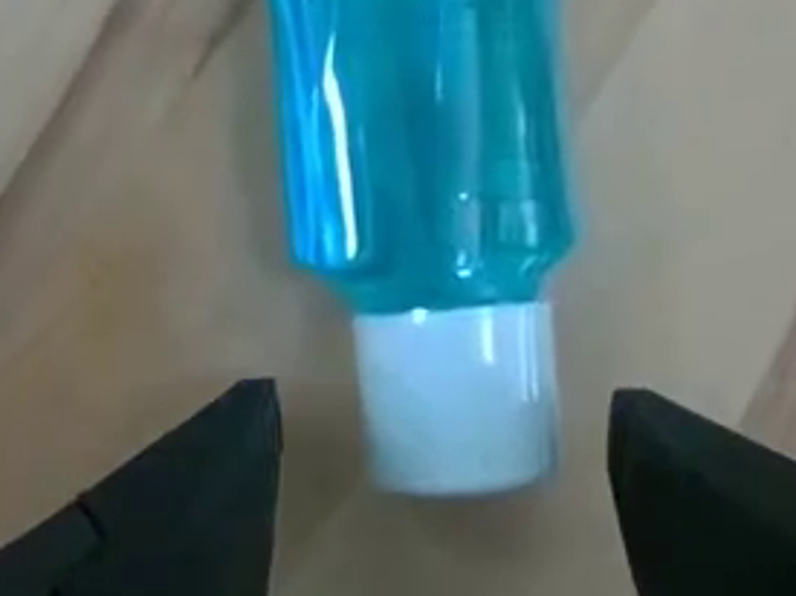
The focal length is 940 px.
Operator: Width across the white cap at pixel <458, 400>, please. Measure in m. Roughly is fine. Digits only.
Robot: 0.02
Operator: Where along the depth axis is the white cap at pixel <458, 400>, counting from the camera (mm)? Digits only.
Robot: 102
